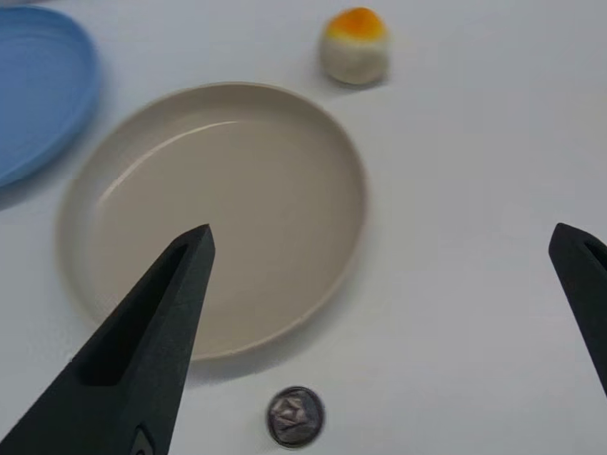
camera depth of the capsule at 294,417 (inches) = 10.7
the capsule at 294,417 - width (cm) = 3.5
